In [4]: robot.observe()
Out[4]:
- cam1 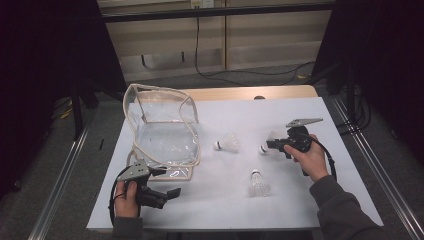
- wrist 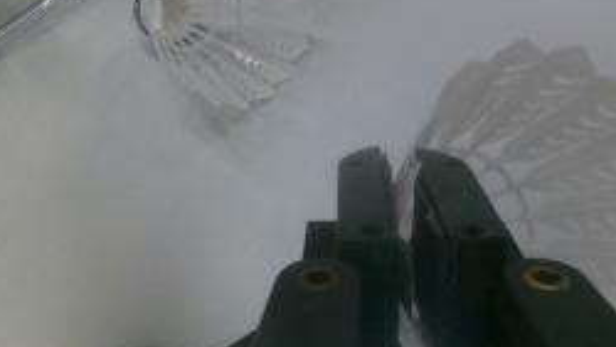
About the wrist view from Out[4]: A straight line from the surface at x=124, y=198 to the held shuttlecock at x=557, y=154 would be 0.15 m long.
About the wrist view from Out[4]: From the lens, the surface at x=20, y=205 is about 0.21 m away.
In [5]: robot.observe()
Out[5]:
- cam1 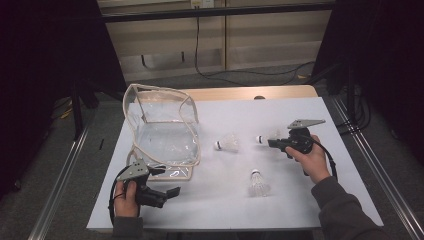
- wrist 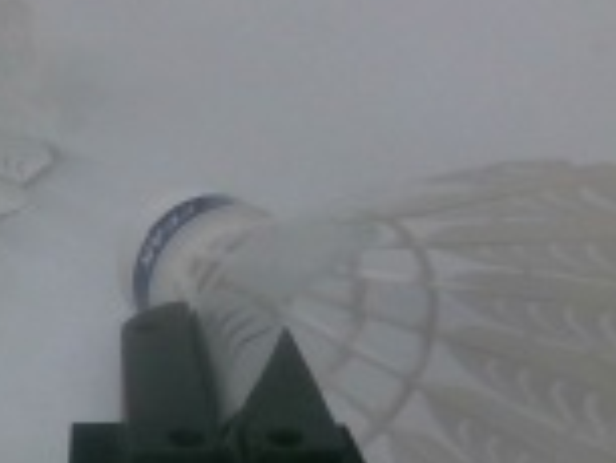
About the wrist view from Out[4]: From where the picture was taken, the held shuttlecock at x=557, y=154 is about 0.15 m away.
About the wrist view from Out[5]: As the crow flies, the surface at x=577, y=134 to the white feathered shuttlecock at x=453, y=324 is 0.08 m.
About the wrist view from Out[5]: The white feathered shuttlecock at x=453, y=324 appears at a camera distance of 0.15 m.
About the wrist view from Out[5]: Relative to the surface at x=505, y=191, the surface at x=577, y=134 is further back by 0.05 m.
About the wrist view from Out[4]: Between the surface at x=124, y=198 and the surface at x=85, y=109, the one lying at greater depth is the surface at x=85, y=109.
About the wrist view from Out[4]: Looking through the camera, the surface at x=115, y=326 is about 0.17 m away.
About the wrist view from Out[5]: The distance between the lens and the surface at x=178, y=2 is 0.26 m.
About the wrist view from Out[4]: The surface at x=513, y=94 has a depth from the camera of 0.17 m.
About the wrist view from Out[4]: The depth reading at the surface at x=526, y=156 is 0.16 m.
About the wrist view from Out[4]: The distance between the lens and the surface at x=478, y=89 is 0.17 m.
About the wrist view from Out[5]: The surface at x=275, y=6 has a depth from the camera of 0.25 m.
